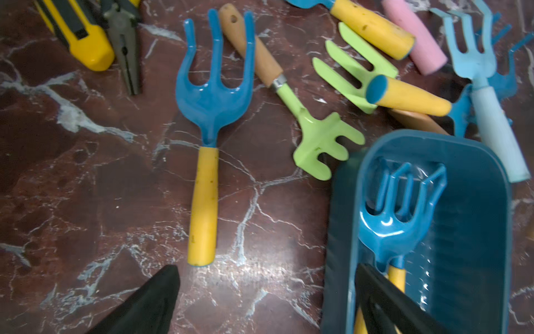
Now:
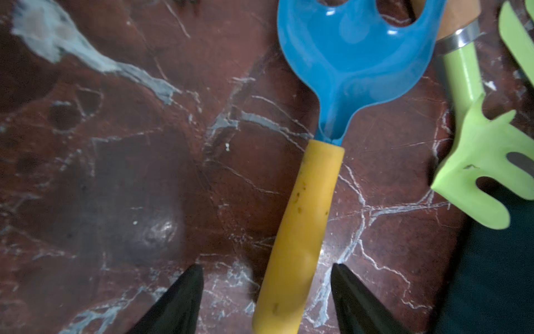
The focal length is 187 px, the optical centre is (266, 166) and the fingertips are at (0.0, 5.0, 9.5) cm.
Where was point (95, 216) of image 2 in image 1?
[96, 205]
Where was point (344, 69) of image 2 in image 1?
[211, 111]
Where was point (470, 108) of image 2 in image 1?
[299, 117]
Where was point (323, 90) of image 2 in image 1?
[201, 122]
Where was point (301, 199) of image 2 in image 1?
[197, 176]
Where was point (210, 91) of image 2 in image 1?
[152, 133]
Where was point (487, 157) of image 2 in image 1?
[324, 141]
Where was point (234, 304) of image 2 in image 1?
[180, 252]
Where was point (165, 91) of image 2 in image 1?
[129, 136]
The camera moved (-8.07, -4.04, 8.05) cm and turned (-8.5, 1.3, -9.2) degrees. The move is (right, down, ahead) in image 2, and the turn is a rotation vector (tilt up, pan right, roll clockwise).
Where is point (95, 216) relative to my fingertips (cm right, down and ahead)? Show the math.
In image 1: (96, 205)
Lens distortion: small
With the camera's turn undone = (96, 205) rotated by (8.5, -1.3, 9.2) degrees = (88, 149)
Parallax in y = 149 - 216 = -67 px
Pixels from centre = 149 - 166 = -17 px
Depth = (focal length × move down - pixels from centre × move ahead) / parallax = (187 × (-4.04) - (-17) × 8.05) / (-67) = (-755.48 - (-136.85)) / (-67) = -618.63 / (-67) = 9.2 cm
Right of the camera ≈ -8.5 cm
Down from the camera ≈ 2.3 cm
Offset = (right, down, depth) - fingertips = (-8.5, 2.3, 9.2) - (0.0, 5.0, 9.5) = (-8.5, -2.7, -0.3) cm
Between the fingers? no
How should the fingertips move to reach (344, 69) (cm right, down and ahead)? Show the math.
In image 1: (211, 111)
Lens distortion: small
With the camera's turn undone = (211, 111) rotated by (8.5, -1.3, 9.2) degrees = (215, 70)
Parallax in x = 215 - 344 = -129 px
Pixels from centre = 215 - 266 = -51 px
Depth = (focal length × move right - pixels from centre × move ahead) / parallax = (187 × (-8.07) - (-51) × 8.05) / (-129) = (-1509.09 - (-410.55)) / (-129) = -1098.54 / (-129) = 8.5 cm
Right of the camera ≈ 3.5 cm
Down from the camera ≈ -4.1 cm
Offset = (right, down, depth) - fingertips = (3.5, -4.1, 8.5) - (0.0, 5.0, 9.5) = (3.5, -9.1, -1.0) cm
Between the fingers? no
